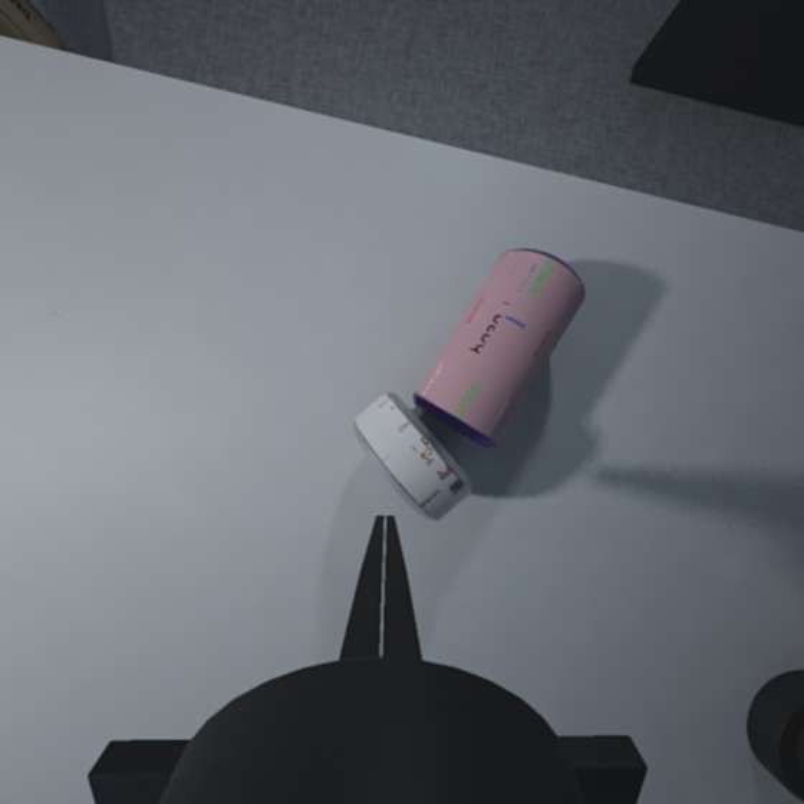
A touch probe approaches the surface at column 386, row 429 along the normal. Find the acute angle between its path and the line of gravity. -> 36°
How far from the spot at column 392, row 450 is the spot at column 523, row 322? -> 4.3 inches
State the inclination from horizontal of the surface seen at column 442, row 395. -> 34°
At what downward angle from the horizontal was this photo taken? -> 88°
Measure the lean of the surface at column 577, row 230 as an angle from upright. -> 90°
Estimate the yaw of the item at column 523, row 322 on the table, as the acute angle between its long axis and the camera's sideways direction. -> 58°
